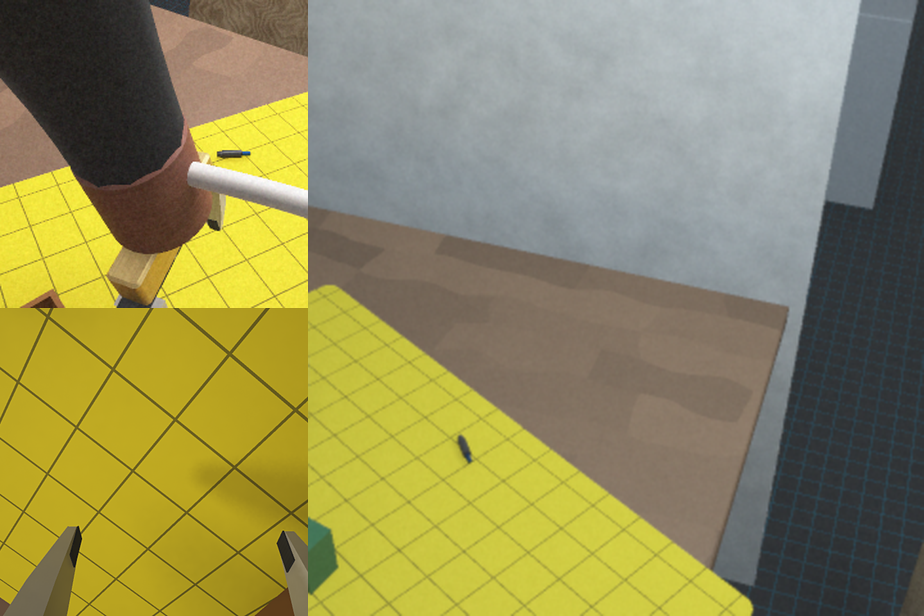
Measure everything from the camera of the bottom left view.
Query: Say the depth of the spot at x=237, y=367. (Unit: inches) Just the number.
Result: 5.6
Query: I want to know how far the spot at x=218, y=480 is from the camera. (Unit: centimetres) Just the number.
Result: 16.9
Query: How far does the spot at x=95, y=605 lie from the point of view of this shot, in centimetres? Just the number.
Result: 24.1
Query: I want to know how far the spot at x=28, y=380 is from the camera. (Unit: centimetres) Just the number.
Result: 17.0
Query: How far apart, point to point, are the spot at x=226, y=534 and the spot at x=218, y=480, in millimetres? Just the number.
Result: 38
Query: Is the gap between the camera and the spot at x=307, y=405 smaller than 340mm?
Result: yes
